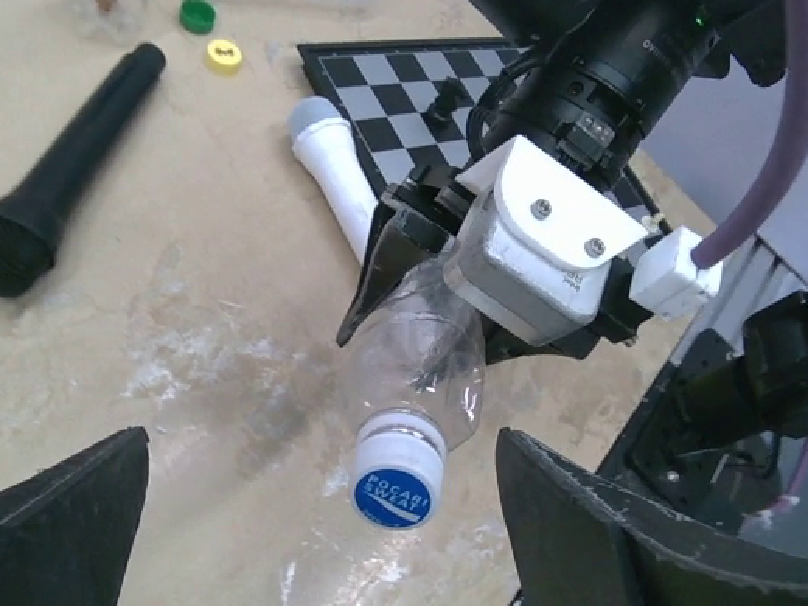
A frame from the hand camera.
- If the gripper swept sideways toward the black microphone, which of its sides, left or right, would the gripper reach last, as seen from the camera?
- left
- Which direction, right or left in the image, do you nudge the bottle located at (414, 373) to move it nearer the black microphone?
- left
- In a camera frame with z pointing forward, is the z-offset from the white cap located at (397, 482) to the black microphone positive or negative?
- positive
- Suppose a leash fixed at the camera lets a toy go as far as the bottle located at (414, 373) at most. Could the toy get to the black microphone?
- no
